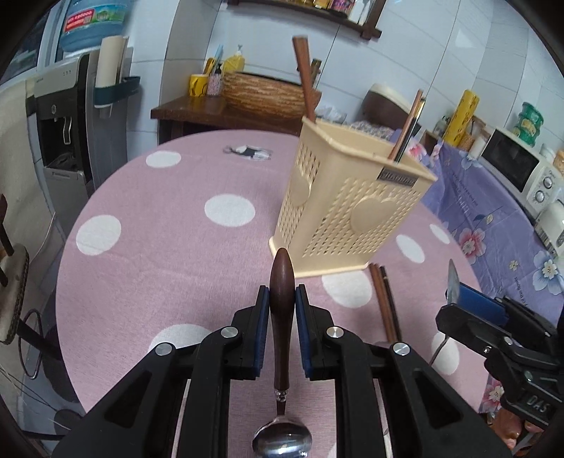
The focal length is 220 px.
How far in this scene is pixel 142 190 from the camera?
27.2 cm

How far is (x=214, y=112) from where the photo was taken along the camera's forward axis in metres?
0.616

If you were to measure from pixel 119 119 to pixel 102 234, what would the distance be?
707 millimetres

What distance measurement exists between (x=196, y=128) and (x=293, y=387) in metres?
0.787

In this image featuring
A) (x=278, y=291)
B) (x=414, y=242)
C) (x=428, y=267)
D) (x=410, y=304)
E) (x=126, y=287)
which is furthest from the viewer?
(x=414, y=242)

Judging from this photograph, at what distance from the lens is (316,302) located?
8.83 inches

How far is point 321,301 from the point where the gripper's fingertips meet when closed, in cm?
11.1

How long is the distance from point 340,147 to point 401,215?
0.127 m

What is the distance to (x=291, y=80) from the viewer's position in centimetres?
86.4

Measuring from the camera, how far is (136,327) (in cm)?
14.9

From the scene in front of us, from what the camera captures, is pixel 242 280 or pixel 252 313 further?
pixel 242 280

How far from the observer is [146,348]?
0.140 m

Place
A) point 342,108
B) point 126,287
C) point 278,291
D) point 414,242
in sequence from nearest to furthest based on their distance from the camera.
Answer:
point 278,291 → point 126,287 → point 414,242 → point 342,108

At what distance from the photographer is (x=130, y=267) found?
0.612ft

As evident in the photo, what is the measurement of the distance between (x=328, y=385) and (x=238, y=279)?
139 millimetres

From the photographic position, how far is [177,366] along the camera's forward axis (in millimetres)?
62

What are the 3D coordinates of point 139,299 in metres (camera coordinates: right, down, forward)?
(-0.138, 0.060, 0.169)

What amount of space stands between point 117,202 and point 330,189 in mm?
284

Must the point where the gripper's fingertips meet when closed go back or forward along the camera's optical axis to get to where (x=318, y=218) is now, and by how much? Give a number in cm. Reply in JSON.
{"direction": "forward", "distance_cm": 4.7}

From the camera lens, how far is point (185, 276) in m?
0.203

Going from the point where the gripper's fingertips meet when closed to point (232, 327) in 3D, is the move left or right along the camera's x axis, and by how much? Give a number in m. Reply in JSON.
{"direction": "left", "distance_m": 0.021}

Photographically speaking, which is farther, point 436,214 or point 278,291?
point 436,214

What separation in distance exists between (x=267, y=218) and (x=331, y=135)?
0.489 feet

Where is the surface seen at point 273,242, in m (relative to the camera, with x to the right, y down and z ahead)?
(-0.011, 0.007, 0.263)

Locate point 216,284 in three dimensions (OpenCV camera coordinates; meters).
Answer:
(-0.066, 0.049, 0.208)

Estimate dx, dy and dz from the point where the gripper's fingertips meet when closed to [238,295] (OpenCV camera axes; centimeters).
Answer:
(-4.4, 2.3, 7.6)

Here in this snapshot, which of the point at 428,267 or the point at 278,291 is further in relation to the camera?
the point at 428,267
